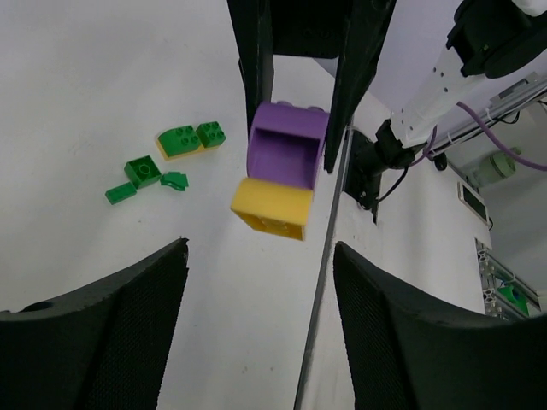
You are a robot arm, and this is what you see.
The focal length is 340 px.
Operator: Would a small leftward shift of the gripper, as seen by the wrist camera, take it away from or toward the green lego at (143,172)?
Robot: toward
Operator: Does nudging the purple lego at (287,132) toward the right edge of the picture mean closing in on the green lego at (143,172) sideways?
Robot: no
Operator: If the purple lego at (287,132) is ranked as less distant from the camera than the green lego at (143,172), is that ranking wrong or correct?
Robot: correct
